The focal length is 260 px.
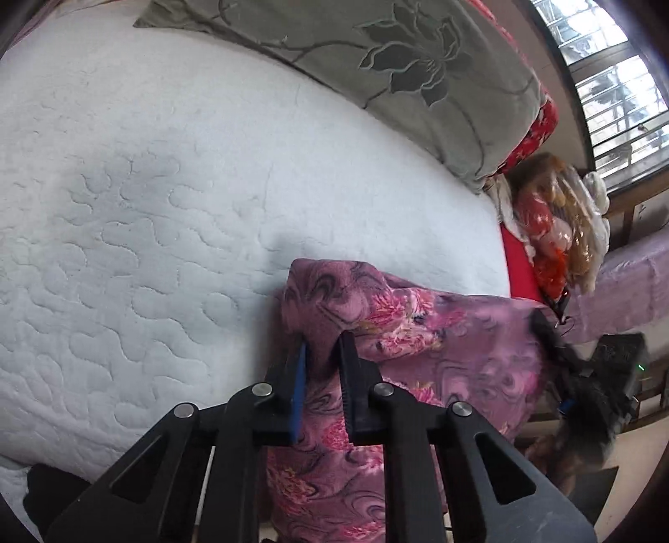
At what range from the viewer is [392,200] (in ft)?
0.893

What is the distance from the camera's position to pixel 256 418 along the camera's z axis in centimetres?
6.6

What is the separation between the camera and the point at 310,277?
0.462ft

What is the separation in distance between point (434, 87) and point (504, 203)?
0.586 meters

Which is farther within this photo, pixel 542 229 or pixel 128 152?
pixel 542 229

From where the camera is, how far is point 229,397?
136mm

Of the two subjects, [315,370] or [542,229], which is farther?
[542,229]

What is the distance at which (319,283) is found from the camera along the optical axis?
0.134 meters

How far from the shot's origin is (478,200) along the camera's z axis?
474 mm

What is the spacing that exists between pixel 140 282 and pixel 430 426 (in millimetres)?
152

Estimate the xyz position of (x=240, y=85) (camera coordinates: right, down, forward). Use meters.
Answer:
(-0.081, -0.183, 0.191)

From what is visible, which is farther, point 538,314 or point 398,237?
point 398,237

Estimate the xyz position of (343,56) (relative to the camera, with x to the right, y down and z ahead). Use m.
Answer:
(0.026, -0.280, 0.244)

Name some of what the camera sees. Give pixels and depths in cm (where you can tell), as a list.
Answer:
- white quilted mattress (146,217): 12.9 cm
- purple floral garment (418,334)

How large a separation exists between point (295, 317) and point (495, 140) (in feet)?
1.552

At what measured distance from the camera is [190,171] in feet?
0.494

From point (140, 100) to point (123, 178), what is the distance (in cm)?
8.2

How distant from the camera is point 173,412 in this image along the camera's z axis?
6.2cm
